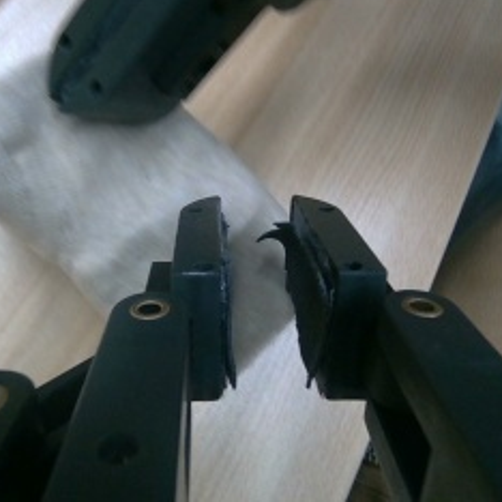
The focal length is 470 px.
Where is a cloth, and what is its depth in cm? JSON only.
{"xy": [84, 185], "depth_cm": 10.0}
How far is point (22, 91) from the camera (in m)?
0.09
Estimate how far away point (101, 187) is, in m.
0.10
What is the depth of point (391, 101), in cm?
17.6
